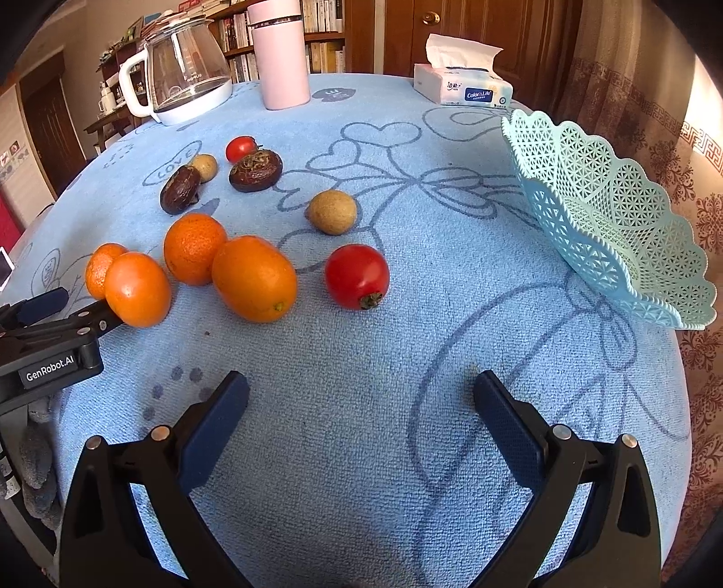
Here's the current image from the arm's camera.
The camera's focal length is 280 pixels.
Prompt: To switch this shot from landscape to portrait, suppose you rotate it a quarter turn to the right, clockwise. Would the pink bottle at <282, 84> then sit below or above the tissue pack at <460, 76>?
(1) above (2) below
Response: (1)

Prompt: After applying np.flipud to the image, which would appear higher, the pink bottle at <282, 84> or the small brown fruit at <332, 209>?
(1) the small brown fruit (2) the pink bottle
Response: (1)

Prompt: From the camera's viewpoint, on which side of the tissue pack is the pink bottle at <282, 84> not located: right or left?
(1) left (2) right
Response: (2)

